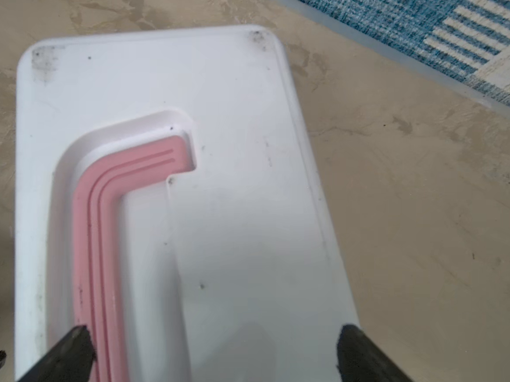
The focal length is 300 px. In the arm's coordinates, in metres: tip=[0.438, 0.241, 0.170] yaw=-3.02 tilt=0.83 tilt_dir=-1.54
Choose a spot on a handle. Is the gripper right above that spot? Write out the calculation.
Handle: pixel (99, 238)
Going straight down, the gripper lands at: (205, 337)
Error right in the image ≈ -0.045 m
Error up in the image ≈ 0.036 m
Image right, in the arm's axes = (cos(yaw), sin(yaw)) = (cos(-3.02), sin(-3.02)) = (-0.993, -0.121)
Image up, in the arm's axes = (-sin(yaw), cos(yaw)) = (0.121, -0.993)
Move = error right * image right + error up * image up = -0.045 * (-0.993, -0.121) + 0.036 * (0.121, -0.993) = (0.049, -0.030) m
New position = tip + move = (0.438, 0.241) + (0.049, -0.030) = (0.487, 0.211) m
Length of the move = sqrt(0.049^2 + (-0.030)^2) = 0.057 m
Lined up (within 0.02 m)? 0.057 >= 0.02, so no
